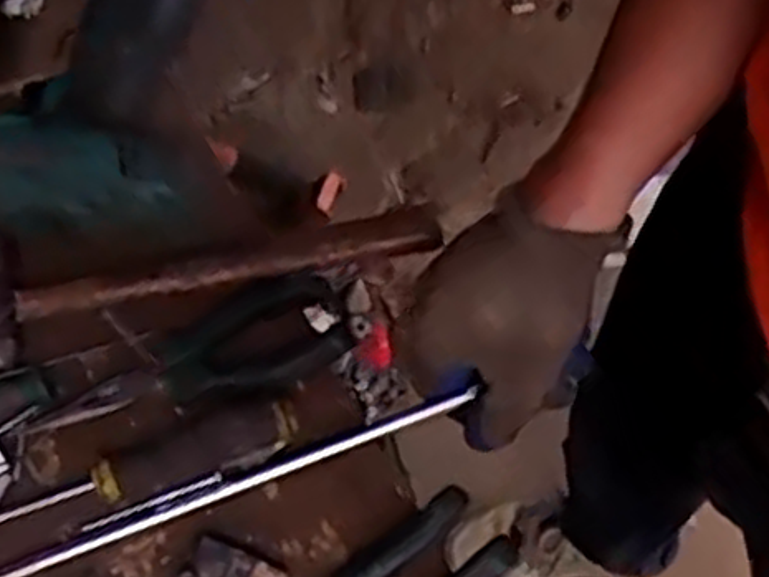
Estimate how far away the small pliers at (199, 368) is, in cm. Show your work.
Opposite edges: (19, 432), (340, 303)
Real size parallel to the image plane ≈ 16.8 cm
Apparent size = √((340 − 19)² + (432 − 303)²) = 346 px
Focal length ≈ 1100 px
Depth = focal length × real size / apparent size = 1100 × 16.8 / 346 = 53.4 cm
